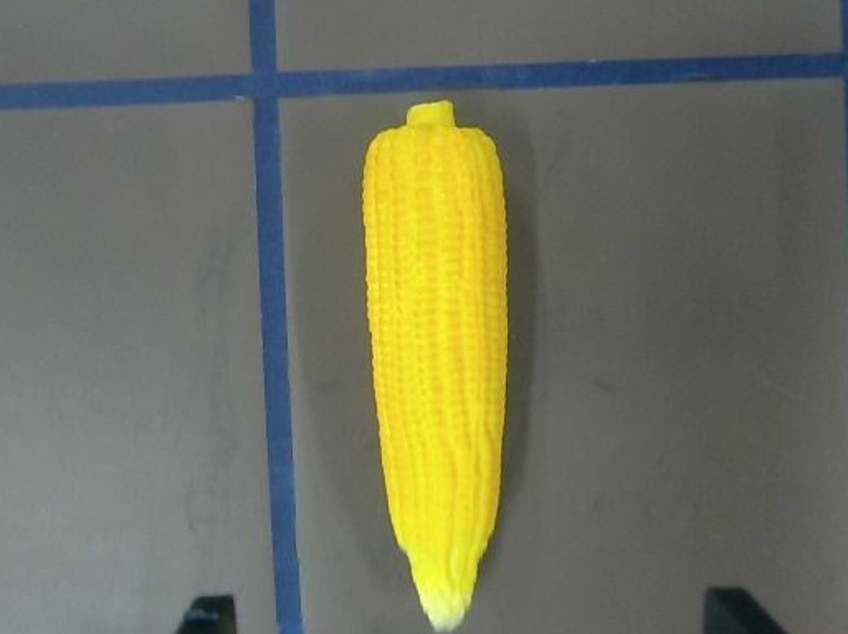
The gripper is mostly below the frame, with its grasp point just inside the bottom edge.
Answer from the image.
Q: How far forward along the tool axis does the corn at (435, 233) sit relative to the gripper's fingertips?
A: 4.2 inches
Q: You're looking through the wrist camera. How would you move to aim straight at the corn at (435, 233)?
A: left 0.1 inches, then up 3.2 inches
